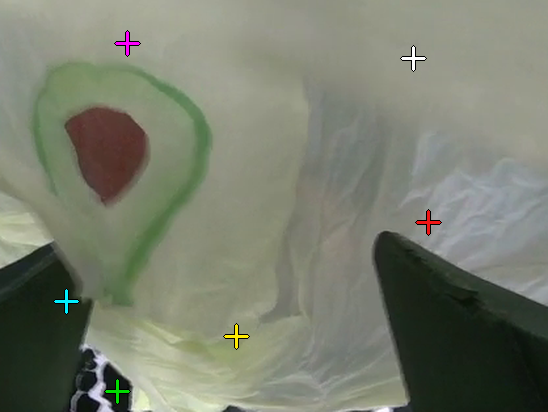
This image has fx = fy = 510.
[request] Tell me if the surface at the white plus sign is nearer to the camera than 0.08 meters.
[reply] No
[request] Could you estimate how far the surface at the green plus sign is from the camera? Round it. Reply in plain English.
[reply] Relative to the camera, the surface at the green plus sign sits at a depth of 0.25 meters.
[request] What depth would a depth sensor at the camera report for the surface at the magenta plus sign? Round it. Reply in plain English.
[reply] The range from the camera to the surface at the magenta plus sign is 0.19 meters.
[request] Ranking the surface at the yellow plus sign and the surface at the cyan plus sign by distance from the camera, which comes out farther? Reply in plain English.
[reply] From the camera's viewpoint, the farther of the surface at the yellow plus sign and the surface at the cyan plus sign is the surface at the yellow plus sign.
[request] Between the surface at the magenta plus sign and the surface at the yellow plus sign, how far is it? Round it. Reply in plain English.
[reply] The distance of the surface at the yellow plus sign from the surface at the magenta plus sign is about 0.12 meters.
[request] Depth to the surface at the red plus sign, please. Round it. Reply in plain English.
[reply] From where the picture was taken, the surface at the red plus sign is about 0.21 meters away.
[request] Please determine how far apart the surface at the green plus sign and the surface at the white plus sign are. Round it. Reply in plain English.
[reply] Measured in 3D, the distance from the surface at the green plus sign to the surface at the white plus sign is 0.20 meters.
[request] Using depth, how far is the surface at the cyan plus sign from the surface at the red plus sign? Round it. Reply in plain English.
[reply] distance from the surface at the cyan plus sign to the surface at the red plus sign is roughly 0.14 meters
